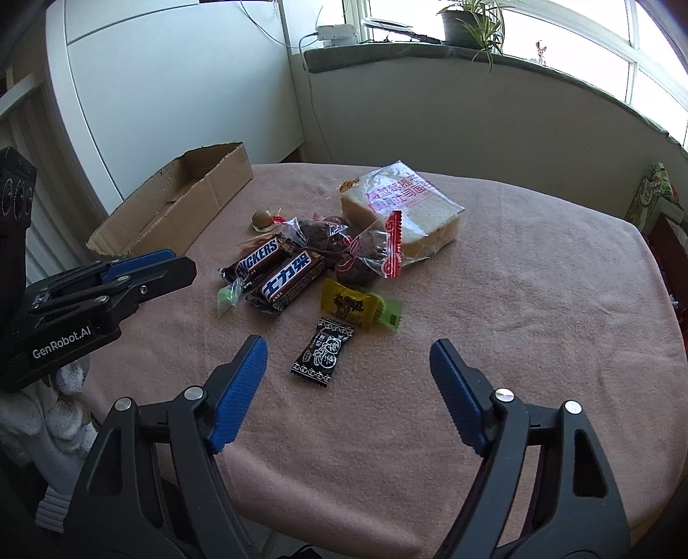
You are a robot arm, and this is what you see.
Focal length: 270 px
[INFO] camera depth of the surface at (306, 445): 6 in
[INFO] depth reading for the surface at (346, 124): 28 in
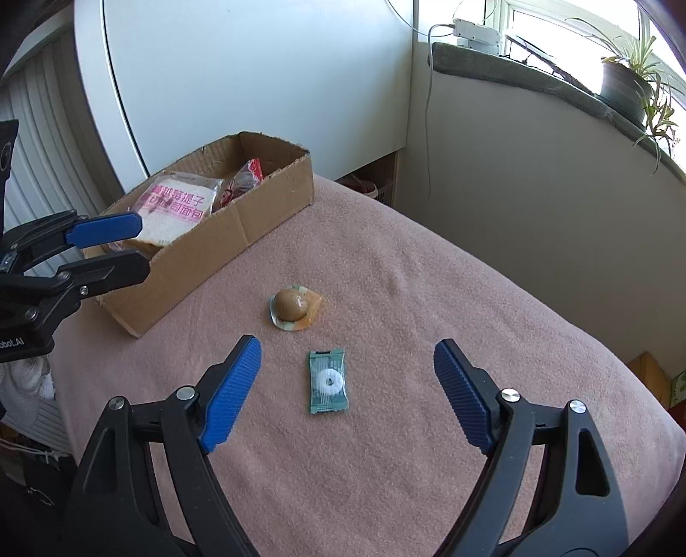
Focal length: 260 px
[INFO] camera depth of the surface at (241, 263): 9 in
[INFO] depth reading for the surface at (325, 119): 18 in
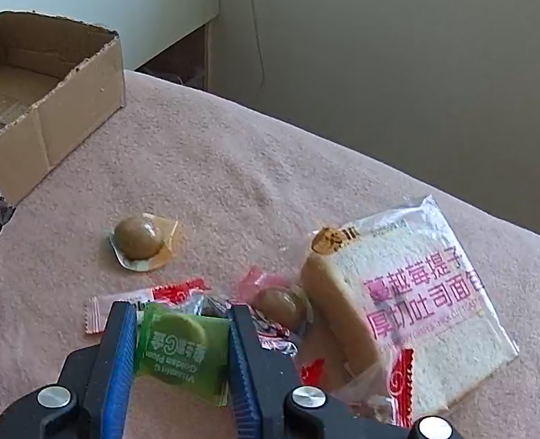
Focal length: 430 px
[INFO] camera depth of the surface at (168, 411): 7 in
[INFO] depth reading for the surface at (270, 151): 12 in
